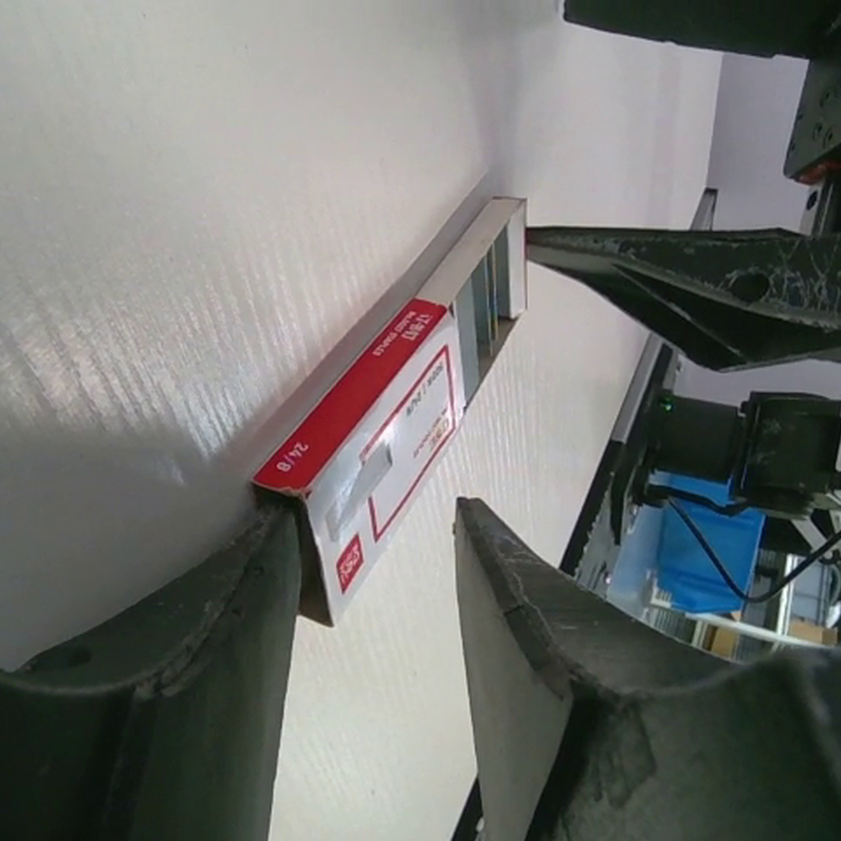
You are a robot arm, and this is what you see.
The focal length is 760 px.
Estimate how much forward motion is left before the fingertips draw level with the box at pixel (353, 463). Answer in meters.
0.010
